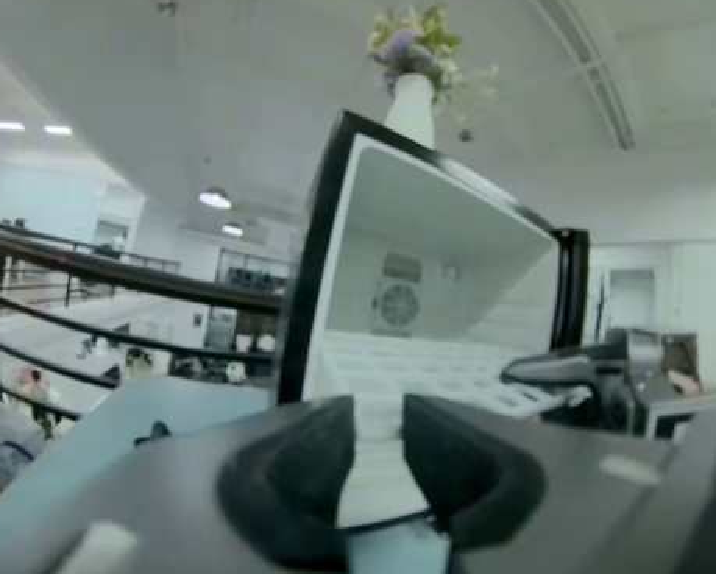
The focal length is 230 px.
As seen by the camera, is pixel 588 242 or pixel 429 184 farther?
pixel 588 242

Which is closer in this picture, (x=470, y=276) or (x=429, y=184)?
(x=429, y=184)

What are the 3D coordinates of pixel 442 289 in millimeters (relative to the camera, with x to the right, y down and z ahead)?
(177, 6, 475)

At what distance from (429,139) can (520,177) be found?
3.713 metres

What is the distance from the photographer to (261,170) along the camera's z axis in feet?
12.338

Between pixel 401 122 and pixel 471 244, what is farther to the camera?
pixel 471 244

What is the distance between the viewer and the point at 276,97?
2333mm

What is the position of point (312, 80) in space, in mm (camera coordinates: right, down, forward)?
(-542, -2295, 2087)

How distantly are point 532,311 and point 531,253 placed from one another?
0.335 ft

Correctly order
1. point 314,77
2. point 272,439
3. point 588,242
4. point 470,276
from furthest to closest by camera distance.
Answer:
point 314,77 → point 470,276 → point 588,242 → point 272,439

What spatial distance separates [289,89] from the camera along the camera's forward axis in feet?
7.294

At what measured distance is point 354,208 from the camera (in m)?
0.321

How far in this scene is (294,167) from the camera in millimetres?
3646

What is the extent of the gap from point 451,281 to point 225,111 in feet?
12.164

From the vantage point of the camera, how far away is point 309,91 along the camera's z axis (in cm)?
223.9

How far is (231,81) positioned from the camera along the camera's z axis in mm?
2069

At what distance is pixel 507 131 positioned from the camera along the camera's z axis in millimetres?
2257

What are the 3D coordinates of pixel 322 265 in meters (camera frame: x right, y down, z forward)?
(-0.029, -0.017, 0.189)

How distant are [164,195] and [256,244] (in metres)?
2.295

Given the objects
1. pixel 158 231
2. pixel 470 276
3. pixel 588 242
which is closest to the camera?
pixel 588 242

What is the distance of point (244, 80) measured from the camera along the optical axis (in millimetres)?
2066

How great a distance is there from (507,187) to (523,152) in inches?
25.15

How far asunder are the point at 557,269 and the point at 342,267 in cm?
36.8
